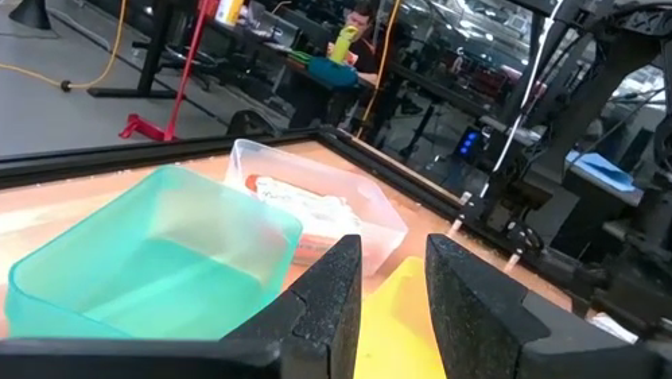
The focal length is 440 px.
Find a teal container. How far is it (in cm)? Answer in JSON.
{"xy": [166, 269], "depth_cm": 35.0}
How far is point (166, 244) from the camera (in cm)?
37.6
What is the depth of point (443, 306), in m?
0.088
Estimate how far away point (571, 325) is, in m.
0.062
